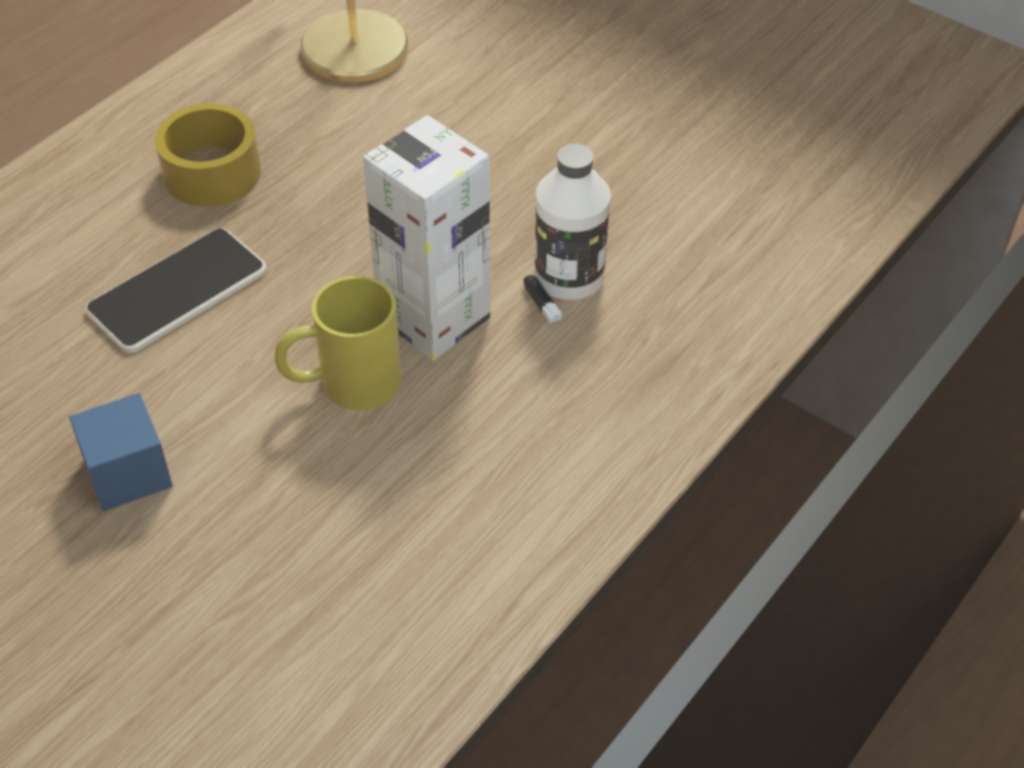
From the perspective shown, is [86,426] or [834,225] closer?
[86,426]

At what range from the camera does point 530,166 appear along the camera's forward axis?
1.46 meters

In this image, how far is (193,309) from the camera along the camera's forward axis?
4.346 ft

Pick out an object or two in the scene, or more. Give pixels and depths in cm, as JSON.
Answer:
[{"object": "cube", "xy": [121, 451], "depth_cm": 115.9}, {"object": "plug", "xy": [541, 298], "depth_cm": 132.9}]

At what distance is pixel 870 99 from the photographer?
153.1 cm

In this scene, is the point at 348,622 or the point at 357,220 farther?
the point at 357,220

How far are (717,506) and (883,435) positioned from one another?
3.521 feet

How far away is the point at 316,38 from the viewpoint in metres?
1.57

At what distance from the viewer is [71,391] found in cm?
127.4

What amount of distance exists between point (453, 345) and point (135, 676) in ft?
1.29

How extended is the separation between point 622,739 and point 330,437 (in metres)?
0.47

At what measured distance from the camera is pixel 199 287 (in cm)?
134.2

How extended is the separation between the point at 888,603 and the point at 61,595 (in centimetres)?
73.2

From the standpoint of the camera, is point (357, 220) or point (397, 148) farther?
point (357, 220)

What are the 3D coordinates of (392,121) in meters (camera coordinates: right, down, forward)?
(-0.120, -0.263, 1.504)

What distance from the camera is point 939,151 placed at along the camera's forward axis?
1.48 meters

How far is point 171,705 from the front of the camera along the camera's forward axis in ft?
3.56

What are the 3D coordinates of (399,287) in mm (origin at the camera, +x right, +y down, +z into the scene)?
(-95, -81, 1265)
